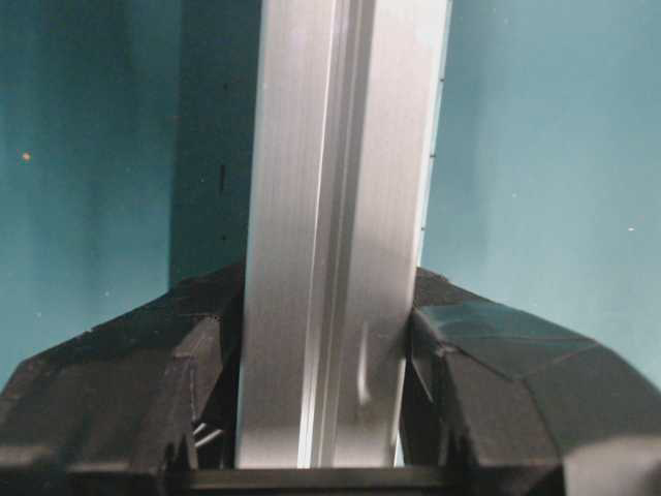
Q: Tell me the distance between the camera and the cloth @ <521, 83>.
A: No cloth in this image.
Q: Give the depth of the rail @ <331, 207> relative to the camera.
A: 10.9 cm.
